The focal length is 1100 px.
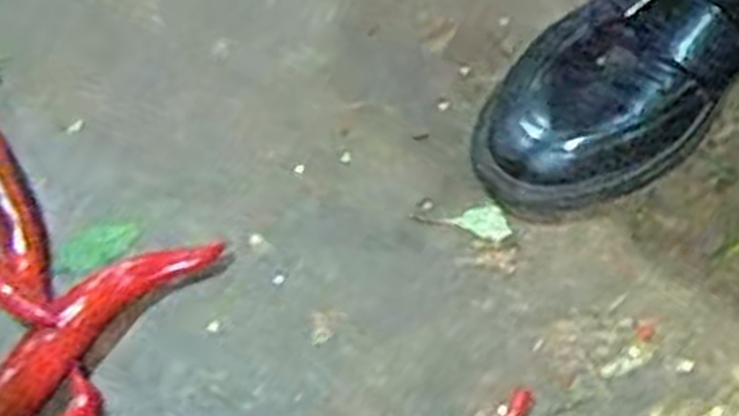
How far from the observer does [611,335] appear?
45.4cm

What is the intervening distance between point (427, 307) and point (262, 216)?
92mm

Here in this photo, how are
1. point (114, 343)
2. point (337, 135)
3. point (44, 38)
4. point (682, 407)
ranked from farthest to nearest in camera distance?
1. point (44, 38)
2. point (337, 135)
3. point (114, 343)
4. point (682, 407)

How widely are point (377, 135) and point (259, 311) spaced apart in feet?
0.345

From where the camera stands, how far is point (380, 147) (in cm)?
52.5

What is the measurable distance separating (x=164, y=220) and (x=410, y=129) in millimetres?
122

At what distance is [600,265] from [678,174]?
6.1cm

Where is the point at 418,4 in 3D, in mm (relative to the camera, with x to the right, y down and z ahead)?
(26, -106, 577)

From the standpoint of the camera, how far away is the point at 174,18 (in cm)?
59.8

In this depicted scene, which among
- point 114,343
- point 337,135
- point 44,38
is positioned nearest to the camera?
point 114,343

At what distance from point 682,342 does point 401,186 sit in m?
0.148

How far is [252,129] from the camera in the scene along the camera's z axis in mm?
543

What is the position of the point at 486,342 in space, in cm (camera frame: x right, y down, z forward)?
(4.9, 5.6, 45.8)

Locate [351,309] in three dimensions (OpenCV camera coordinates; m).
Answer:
(-0.008, 0.044, 0.479)

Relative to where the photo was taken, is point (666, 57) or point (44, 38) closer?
point (666, 57)

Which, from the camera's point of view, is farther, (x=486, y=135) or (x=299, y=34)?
(x=299, y=34)

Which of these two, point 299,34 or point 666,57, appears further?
point 299,34

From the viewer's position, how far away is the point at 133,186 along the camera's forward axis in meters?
0.531

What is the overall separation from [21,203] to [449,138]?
0.199 metres

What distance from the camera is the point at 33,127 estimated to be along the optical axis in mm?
560

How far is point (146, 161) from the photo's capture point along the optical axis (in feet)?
1.774

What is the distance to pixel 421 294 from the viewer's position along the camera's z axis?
47.7cm

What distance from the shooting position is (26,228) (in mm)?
515
